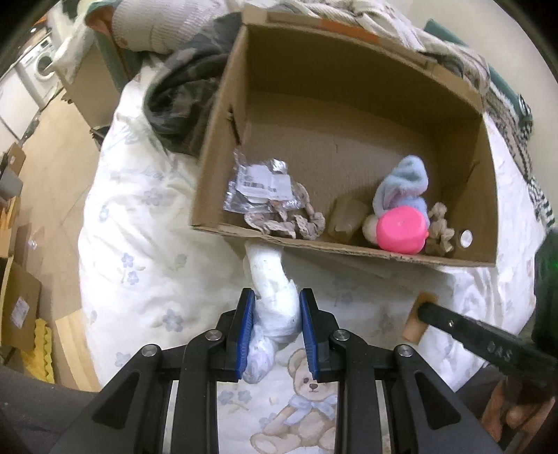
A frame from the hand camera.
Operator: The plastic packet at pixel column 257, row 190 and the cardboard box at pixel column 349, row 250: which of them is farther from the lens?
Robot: plastic packet
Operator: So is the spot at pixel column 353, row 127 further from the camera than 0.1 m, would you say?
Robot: Yes.
